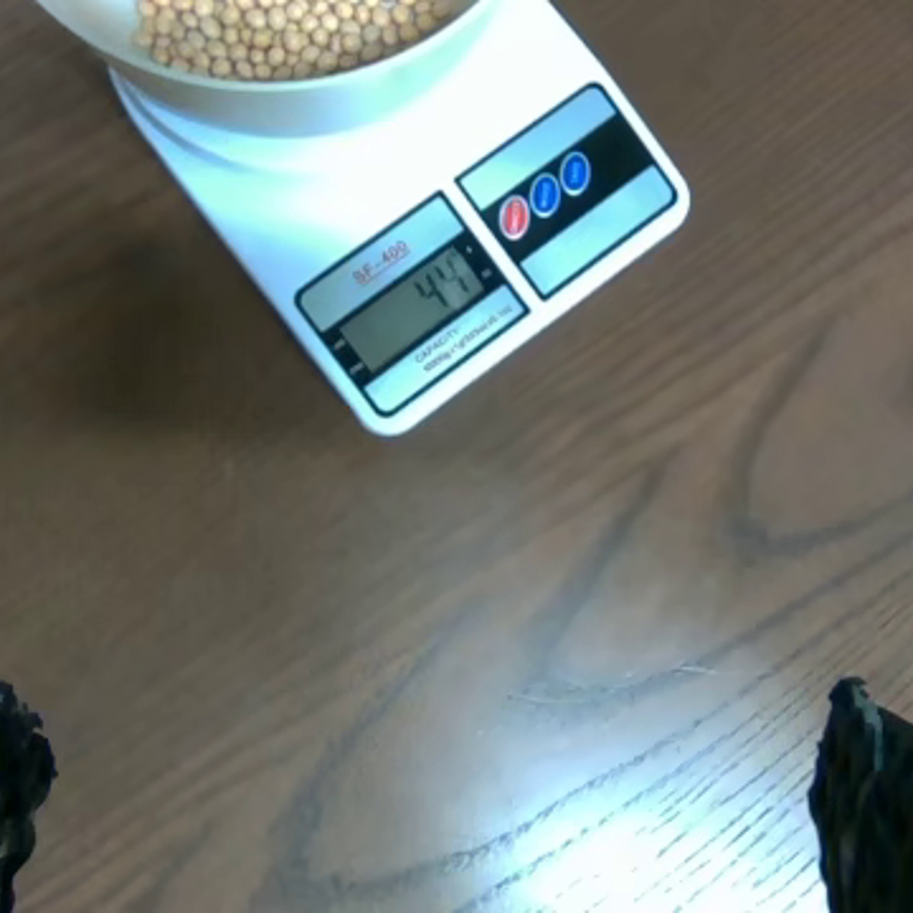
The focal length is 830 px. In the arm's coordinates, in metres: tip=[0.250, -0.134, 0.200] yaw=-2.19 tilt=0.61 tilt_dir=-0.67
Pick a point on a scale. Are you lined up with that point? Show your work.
Scale: at (422, 229)
Spot straight below the gripper: (411, 636)
Offset right in the image ≈ 0.001 m
Offset up in the image ≈ 0.145 m
Image right, in the arm's axes = (cos(yaw), sin(yaw)) = (cos(-2.19), sin(-2.19)) = (-0.580, -0.814)
Image up, in the arm's axes = (-sin(yaw), cos(yaw)) = (0.814, -0.580)
Move = offset right * image right + offset up * image up = 0.001 * (-0.580, -0.814) + 0.145 * (0.814, -0.580) = (0.117, -0.085) m
Target = tip + move = (0.250, -0.134) + (0.117, -0.085) = (0.367, -0.219) m
Distance to move = sqrt(0.117^2 + (-0.085)^2) = 0.145 m
Lined up (within 0.02 m)? 0.145 >= 0.02, so no
